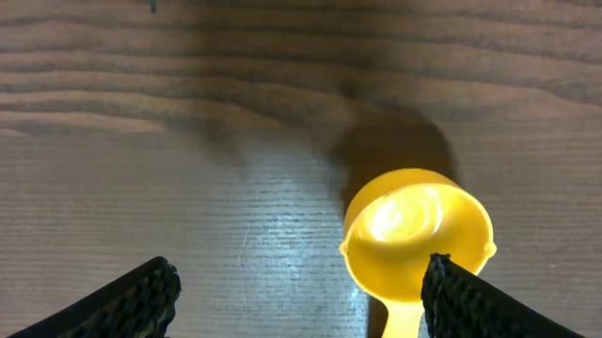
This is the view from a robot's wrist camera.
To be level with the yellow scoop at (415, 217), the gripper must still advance 6.1cm.
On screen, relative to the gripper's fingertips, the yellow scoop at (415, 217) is higher.
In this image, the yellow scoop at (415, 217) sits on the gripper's right.
